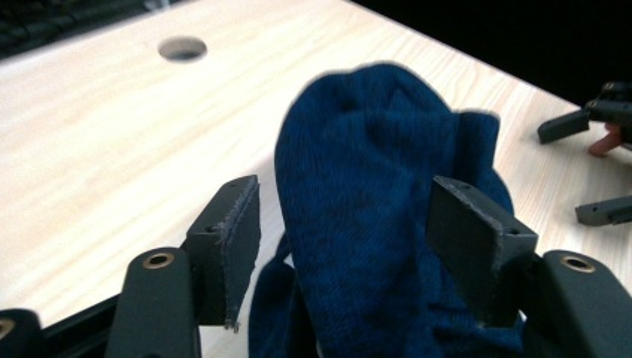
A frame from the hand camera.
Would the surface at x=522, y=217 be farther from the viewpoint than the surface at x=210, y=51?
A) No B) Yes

A)

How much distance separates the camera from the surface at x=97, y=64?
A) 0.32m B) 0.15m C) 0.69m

A)

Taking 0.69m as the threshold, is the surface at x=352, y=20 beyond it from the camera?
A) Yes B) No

B)

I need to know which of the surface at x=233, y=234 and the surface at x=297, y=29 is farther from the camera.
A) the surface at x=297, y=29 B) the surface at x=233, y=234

A)

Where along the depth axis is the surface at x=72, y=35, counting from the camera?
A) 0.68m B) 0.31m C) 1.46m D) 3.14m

C)

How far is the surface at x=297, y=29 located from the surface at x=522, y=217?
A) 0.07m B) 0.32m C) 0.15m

B)

